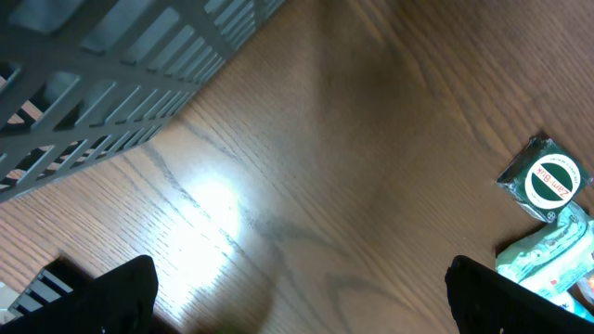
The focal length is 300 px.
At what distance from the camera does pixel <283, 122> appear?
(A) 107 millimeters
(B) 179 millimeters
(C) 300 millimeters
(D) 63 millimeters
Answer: C
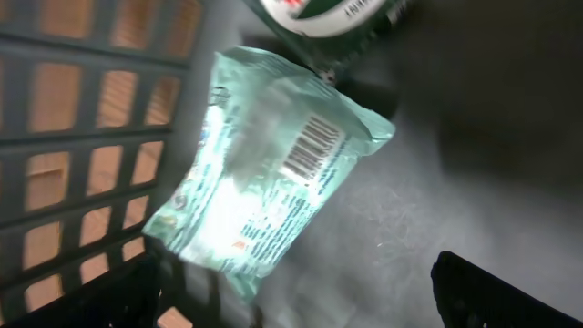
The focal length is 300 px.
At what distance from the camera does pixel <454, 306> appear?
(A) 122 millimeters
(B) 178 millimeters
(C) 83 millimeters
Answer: C
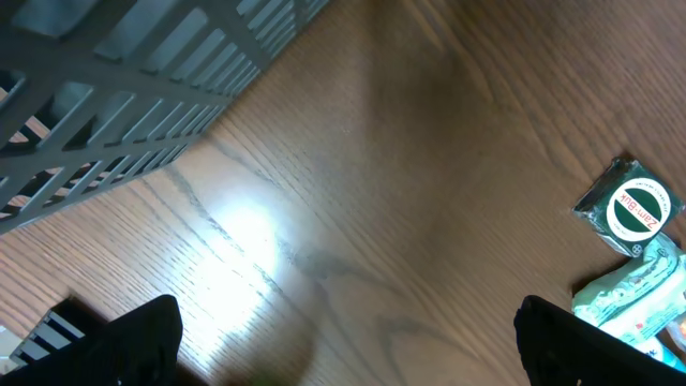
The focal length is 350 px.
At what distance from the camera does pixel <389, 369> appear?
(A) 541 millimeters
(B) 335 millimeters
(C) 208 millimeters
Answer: B
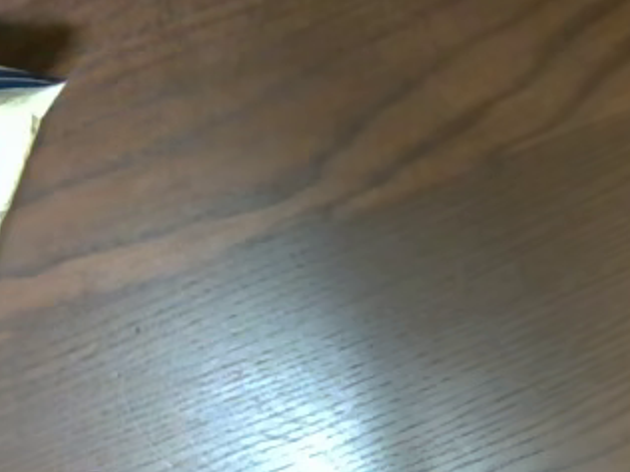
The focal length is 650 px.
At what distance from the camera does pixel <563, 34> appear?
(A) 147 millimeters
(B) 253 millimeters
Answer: B
